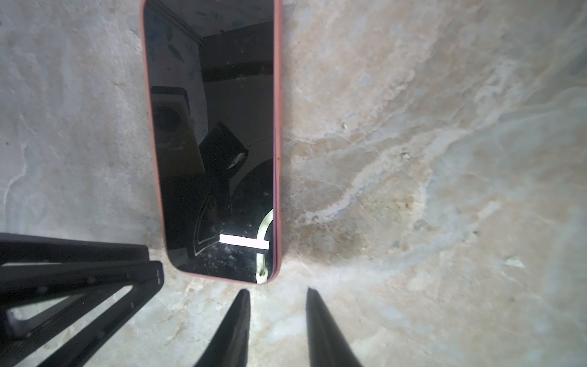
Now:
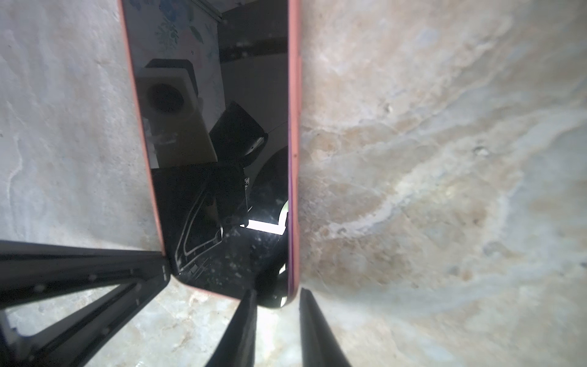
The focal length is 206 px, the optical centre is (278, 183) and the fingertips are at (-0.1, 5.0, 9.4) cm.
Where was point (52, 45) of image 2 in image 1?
[73, 68]
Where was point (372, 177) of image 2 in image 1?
[335, 175]
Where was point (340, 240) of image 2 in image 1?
[314, 225]
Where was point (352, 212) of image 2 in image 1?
[322, 202]
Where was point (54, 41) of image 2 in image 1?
[76, 65]
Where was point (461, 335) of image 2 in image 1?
[405, 296]
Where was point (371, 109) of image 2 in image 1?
[332, 126]
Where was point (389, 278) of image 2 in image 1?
[352, 253]
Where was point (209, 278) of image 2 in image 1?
[205, 263]
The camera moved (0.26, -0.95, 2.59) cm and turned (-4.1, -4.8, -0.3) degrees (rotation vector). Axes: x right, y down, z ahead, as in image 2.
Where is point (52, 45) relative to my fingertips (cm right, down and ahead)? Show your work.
Match in image 1: (73, 68)
Lens distortion: small
With the camera's turn undone = (73, 68) rotated by (4.1, 4.8, 0.3) degrees = (98, 57)
Shift in x = 98 - 52 = 46 px
Pixels from centre = 98 - 278 = -180 px
Depth = (focal length × move right - pixels from centre × move ahead) / shift = (206 × 0.26 - (-180) × 2.59) / 46 = (53.56 - (-466.2)) / 46 = 519.76 / 46 = 11.3 cm
Right of the camera ≈ -12.4 cm
Down from the camera ≈ -7.2 cm
From the fingertips = (right, down, depth) - fingertips = (-12.4, -7.2, 11.3) - (-0.1, 5.0, 9.4) = (-12.3, -12.2, 1.9) cm
Would the fingertips close on that exact spot? no
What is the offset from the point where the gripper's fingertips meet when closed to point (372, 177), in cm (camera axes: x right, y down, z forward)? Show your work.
Match in image 1: (335, 175)
Lens distortion: small
With the camera's turn undone = (335, 175) rotated by (4.1, 4.8, 0.3) degrees = (355, 160)
Shift in x = 355 - 372 = -17 px
Pixels from centre = 355 - 278 = 77 px
Depth = (focal length × move right - pixels from centre × move ahead) / shift = (206 × 0.26 - 77 × 2.59) / (-17) = (53.56 - 199.43) / (-17) = -145.87 / (-17) = 8.6 cm
Right of the camera = (x - centre x) × depth / focal length = (372 - 278) × 8.6 / 206 = 3.9 cm
Down from the camera = (y - centre y) × depth / focal length = (177 - 183) × 8.6 / 206 = -0.3 cm
From the fingertips = (right, down, depth) - fingertips = (3.9, -0.3, 8.6) - (-0.1, 5.0, 9.4) = (4.0, -5.3, -0.8) cm
Would the fingertips close on that exact spot? no
